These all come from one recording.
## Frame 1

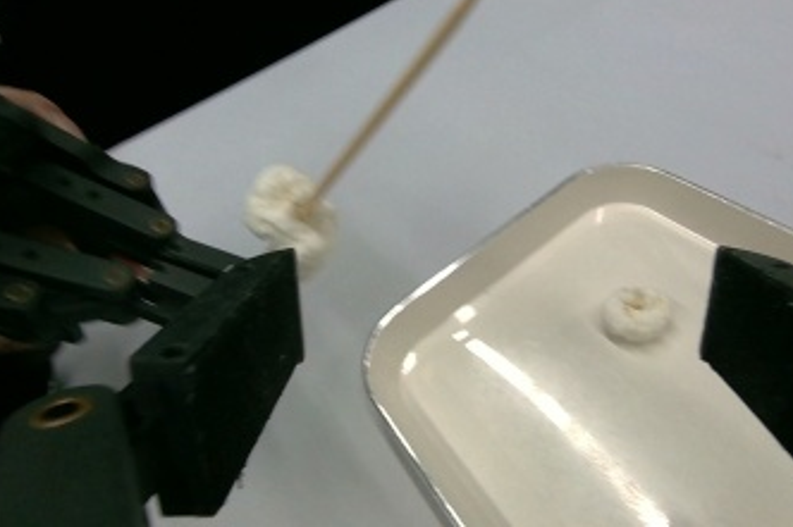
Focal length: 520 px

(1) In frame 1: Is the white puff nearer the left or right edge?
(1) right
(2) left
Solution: (1)
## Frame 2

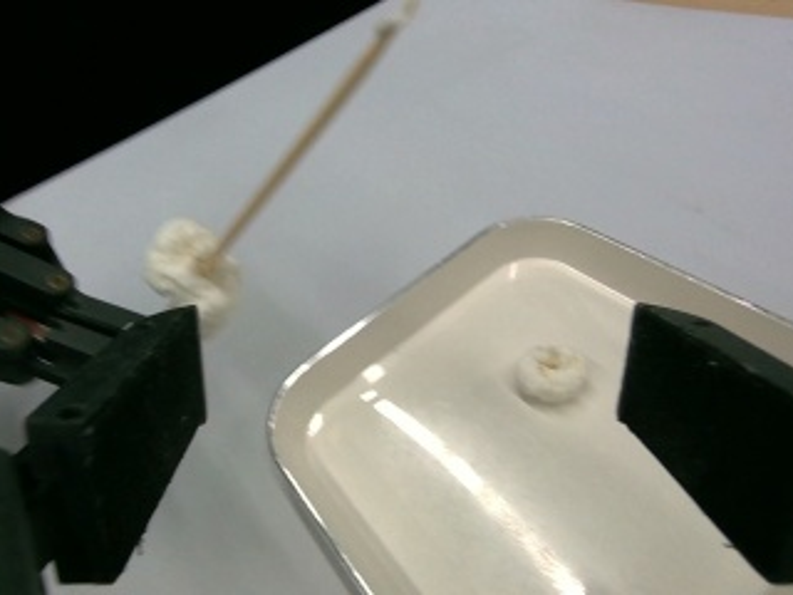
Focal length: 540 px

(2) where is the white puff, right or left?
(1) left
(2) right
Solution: (2)
